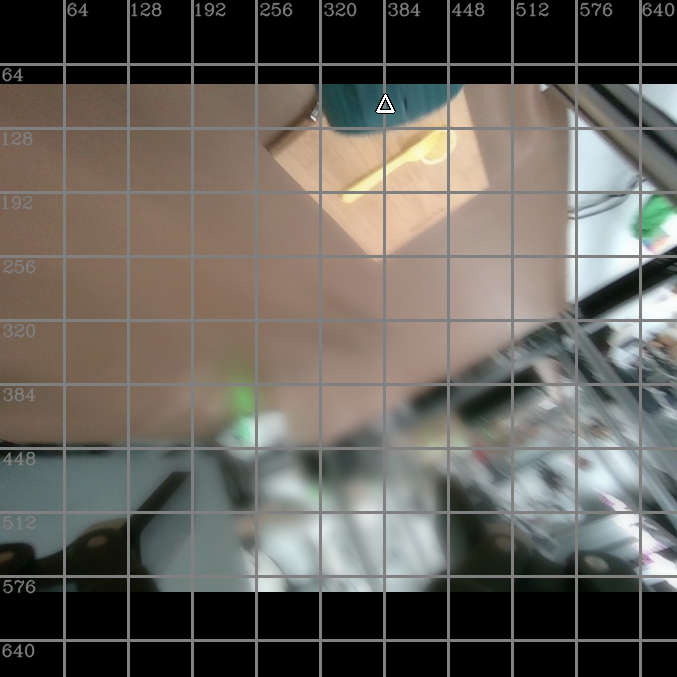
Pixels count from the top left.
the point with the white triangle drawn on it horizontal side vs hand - right
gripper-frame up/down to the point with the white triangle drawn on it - up: 0.18 m
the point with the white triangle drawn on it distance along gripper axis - 0.06 m
